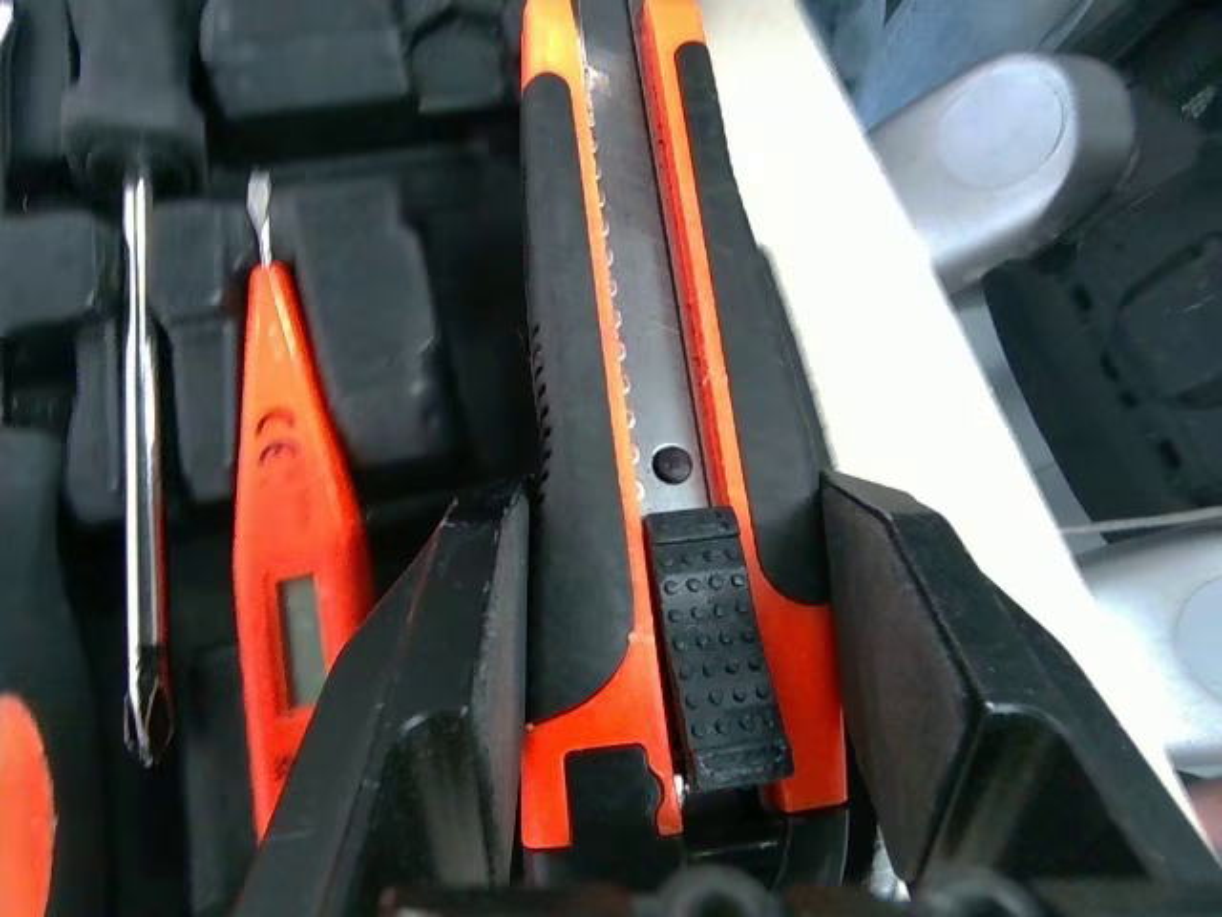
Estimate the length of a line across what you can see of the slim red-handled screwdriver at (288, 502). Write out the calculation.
Actual size ≈ 1.7 cm
Edge pixels: (235, 506), (355, 499)
Size in the image = sqrt((355 - 235)^2 + (506 - 499)^2) = 120 px
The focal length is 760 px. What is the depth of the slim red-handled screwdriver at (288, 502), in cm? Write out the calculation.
Distance from the camera = focal length * actual size / size in the image = 760 * 1.7 / 120 = 10.8 cm
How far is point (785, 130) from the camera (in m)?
0.165
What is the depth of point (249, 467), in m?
0.109
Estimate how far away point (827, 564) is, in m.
0.096
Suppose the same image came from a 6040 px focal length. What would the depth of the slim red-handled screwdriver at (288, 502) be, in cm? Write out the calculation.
Distance from the camera = focal length * actual size / size in the image = 6040 * 1.7 / 120 = 85.6 cm
